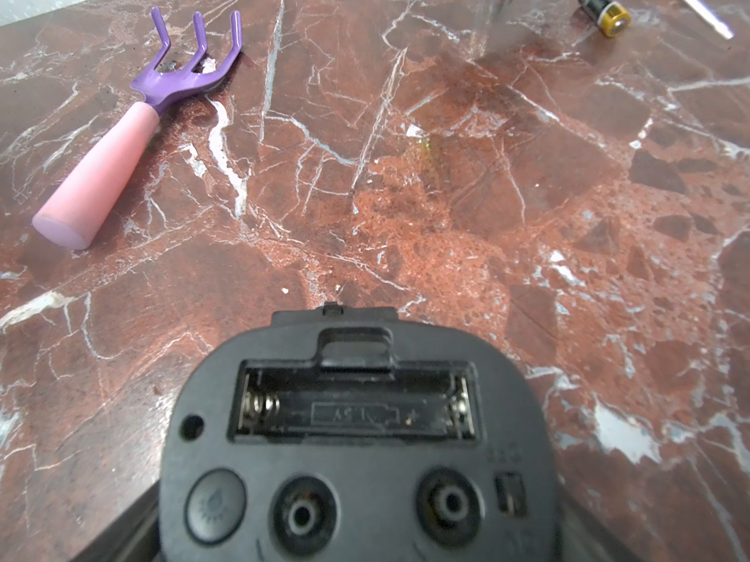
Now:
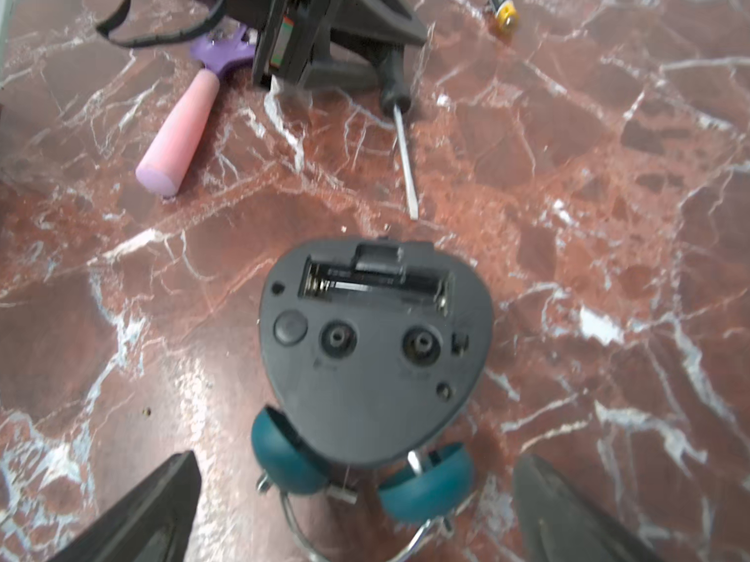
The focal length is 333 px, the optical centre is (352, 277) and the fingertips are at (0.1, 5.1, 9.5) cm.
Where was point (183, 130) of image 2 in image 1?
[99, 173]
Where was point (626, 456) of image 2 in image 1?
out of view
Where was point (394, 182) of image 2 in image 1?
[351, 229]
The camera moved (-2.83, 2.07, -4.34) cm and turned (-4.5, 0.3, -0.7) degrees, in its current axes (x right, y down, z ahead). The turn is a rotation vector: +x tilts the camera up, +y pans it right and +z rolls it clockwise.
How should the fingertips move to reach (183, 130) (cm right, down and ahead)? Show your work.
Match in image 1: (99, 173)
Lens distortion: small
Without the rotation = (99, 173) rotated by (4.5, -0.3, 0.7) degrees = (90, 140)
Parallax in x = 90 - 183 = -93 px
Pixels from centre = 90 - 352 = -262 px
Depth = (focal length · move right - pixels from centre · move ahead) / parallax = (333 · (-2.83) - (-262) · (-4.34)) / (-93) = (-942.39 - 1137.08) / (-93) = -2079.47 / (-93) = 22.4 cm
Right of the camera ≈ -11.4 cm
Down from the camera ≈ -9.2 cm
Offset = (right, down, depth) - fingertips = (-11.4, -9.2, 22.4) - (0.1, 5.1, 9.5) = (-11.5, -14.3, 12.9) cm
Would closing now pinch that exact spot? no
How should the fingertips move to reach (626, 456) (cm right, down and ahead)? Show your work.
Match in image 1: out of view, so can't triangulate
Estimated depth ≈ 14.1 cm
Right of the camera ≈ 11.7 cm
Down from the camera ≈ 7.1 cm
Offset = (right, down, depth) - fingertips = (11.7, 7.1, 14.1) - (0.1, 5.1, 9.5) = (11.6, 2.0, 4.6) cm
Would closing now pinch that exact spot? no
